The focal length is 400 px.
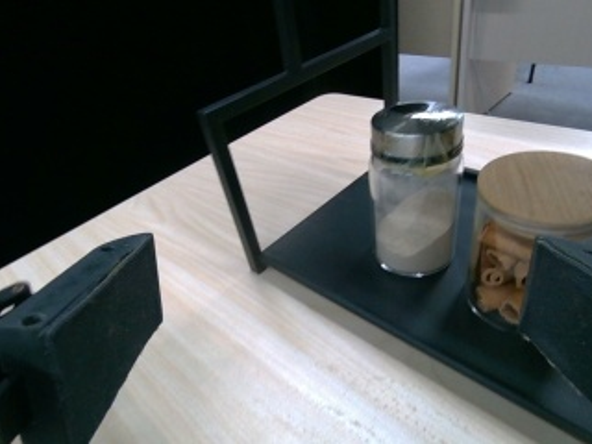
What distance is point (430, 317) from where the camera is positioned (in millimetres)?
281

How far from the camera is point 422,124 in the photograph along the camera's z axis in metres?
0.266

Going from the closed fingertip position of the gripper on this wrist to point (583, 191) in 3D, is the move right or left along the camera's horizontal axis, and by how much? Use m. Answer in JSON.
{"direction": "right", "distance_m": 0.148}

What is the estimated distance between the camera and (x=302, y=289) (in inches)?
13.04

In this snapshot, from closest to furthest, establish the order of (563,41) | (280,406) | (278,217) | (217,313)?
(280,406)
(217,313)
(278,217)
(563,41)

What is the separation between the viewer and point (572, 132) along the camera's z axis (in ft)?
1.553

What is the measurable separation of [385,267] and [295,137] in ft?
1.008

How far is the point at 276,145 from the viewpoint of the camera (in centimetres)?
56.5

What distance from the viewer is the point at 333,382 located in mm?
260

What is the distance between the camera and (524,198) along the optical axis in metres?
0.222

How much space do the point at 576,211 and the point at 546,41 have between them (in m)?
1.790

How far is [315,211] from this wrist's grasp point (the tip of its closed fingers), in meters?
0.294

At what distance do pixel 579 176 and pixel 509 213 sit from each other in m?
0.054

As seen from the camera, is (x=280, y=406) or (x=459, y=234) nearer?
(x=280, y=406)

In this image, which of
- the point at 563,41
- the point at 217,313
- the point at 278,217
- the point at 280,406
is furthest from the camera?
the point at 563,41

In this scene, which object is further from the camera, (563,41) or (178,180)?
(563,41)

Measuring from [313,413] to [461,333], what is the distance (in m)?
0.110

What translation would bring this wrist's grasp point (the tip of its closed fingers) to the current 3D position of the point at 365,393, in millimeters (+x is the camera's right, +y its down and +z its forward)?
(33, 100, 138)

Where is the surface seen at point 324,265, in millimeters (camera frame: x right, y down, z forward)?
(24, 37, 339)

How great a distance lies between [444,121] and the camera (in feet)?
0.871

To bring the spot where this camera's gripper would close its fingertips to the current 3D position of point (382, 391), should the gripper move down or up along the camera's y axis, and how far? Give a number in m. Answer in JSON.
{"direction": "down", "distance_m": 0.099}

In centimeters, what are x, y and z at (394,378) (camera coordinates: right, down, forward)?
(6.3, 10.0, 25.5)

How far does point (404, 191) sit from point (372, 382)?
0.420ft

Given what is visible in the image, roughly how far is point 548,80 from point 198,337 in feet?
9.018

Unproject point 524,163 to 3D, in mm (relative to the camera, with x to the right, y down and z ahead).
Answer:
(142, -36, 247)

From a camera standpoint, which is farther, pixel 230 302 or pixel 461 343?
pixel 230 302

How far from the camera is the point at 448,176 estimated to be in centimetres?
27.4
